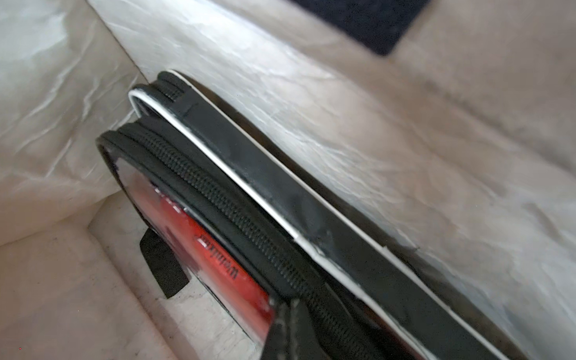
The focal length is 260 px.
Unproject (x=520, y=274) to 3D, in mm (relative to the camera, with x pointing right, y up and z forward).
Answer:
(70, -26, 78)

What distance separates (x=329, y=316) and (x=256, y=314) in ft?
0.102

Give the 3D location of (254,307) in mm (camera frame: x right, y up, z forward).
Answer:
(-12, -44, 101)

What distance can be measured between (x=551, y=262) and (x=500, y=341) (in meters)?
0.050

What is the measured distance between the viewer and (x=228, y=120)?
3.68 inches

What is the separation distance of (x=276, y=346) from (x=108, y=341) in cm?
18.0

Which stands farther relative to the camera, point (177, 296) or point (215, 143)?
point (177, 296)

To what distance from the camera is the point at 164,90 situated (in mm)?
93

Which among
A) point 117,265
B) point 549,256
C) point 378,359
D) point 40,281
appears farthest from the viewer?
point 117,265

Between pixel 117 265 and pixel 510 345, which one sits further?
pixel 117 265

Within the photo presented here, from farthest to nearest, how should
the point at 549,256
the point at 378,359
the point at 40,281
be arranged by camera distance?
the point at 40,281 → the point at 378,359 → the point at 549,256

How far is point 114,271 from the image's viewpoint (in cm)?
21.0

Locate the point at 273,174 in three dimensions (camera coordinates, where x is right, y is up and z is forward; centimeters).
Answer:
(-0.5, 0.2, 9.2)

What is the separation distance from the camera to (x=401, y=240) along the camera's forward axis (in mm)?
99

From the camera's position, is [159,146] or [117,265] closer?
[159,146]

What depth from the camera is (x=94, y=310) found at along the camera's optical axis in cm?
19.3

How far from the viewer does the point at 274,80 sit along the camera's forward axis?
7.3 cm

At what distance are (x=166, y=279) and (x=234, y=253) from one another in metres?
0.158

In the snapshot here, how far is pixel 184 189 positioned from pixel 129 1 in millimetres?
55

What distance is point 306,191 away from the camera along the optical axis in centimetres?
9.4

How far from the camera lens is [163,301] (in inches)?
8.50

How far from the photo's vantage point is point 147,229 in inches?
8.77

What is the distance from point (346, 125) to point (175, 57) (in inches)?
2.72
